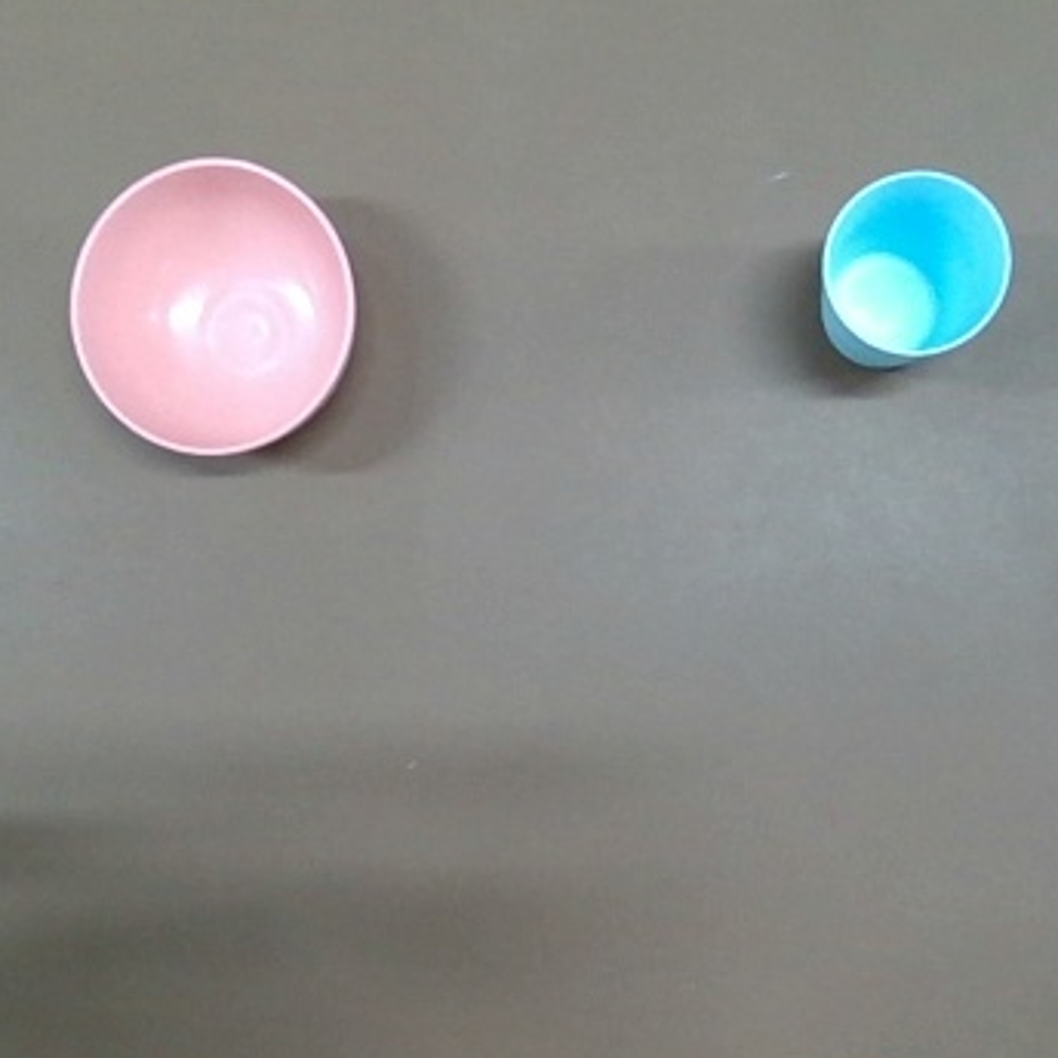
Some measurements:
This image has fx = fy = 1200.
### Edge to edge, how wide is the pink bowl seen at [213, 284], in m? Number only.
0.133

